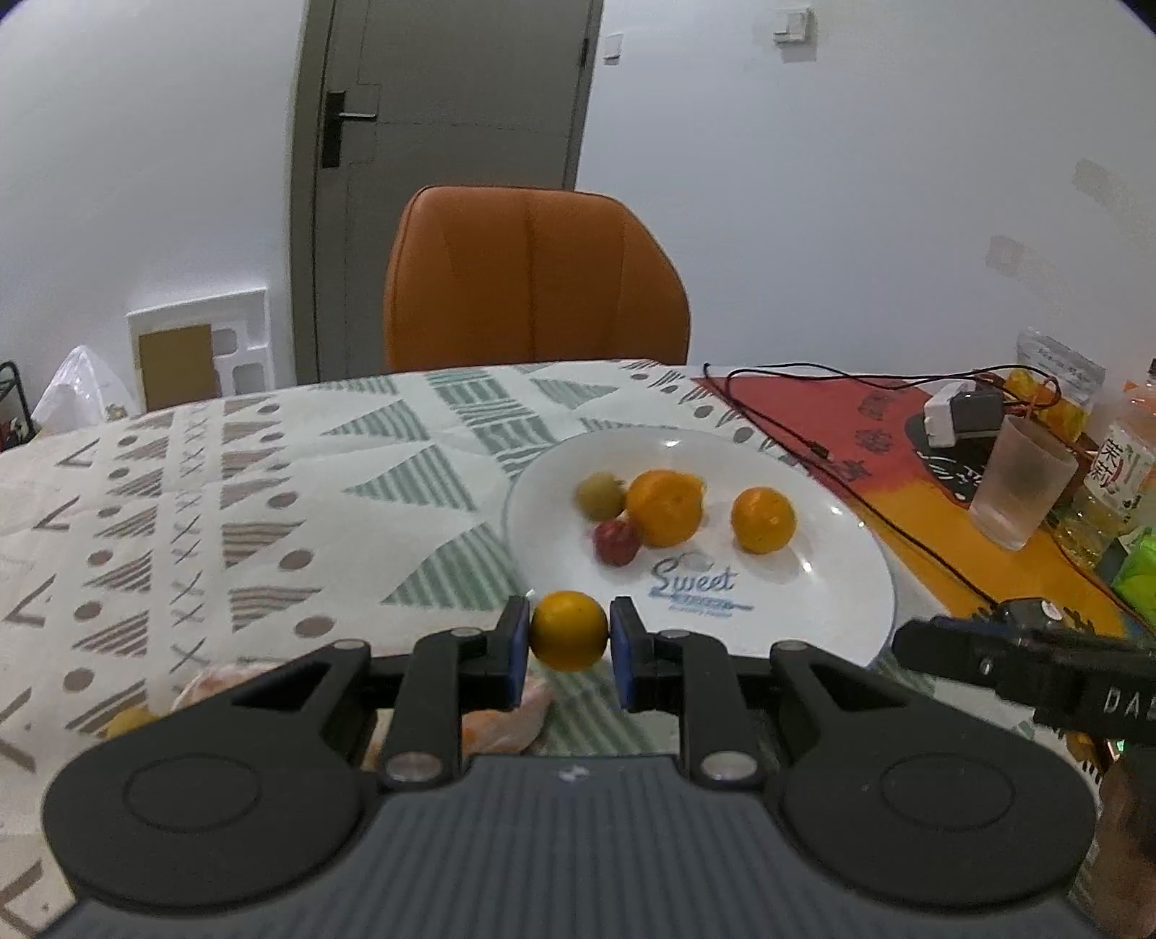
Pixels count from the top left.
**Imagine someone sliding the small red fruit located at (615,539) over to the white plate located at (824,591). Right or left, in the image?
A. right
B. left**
A. right

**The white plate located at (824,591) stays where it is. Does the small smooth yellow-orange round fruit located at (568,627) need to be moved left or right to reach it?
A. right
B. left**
A. right

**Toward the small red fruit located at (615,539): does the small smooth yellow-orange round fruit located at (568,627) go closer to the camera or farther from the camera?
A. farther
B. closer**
A. farther

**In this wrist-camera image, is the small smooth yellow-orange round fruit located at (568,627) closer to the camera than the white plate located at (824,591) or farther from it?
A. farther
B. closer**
B. closer

